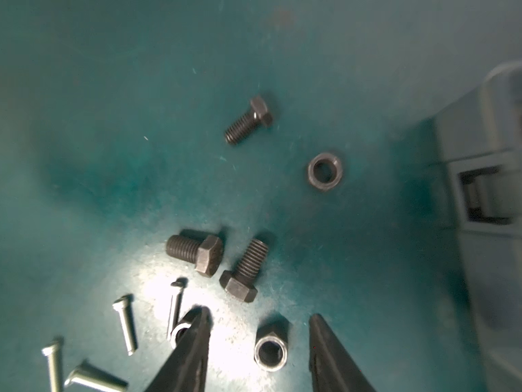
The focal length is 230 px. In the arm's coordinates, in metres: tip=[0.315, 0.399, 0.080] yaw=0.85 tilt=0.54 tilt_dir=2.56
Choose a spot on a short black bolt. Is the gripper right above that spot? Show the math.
Short black bolt: at (236, 283)
Where the gripper would land: (261, 283)
Gap right in the picture ≈ -0.014 m
Gap up in the picture ≈ 0.005 m
Picture right, in the arm's axes = (cos(yaw), sin(yaw)) = (cos(0.85), sin(0.85)) = (0.660, 0.751)
Picture up, in the arm's axes = (-sin(yaw), cos(yaw)) = (-0.751, 0.660)
Move = gap right × picture right + gap up × picture up = -0.014 × (0.660, 0.751) + 0.005 × (-0.751, 0.660) = (-0.013, -0.007) m
Goal = tip + move = (0.315, 0.399) + (-0.013, -0.007) = (0.302, 0.392) m
Length of the move = √((-0.013)² + (-0.007)²) = 0.015 m
Lined up (within 0.02 m)? 0.015 < 0.02, so yes
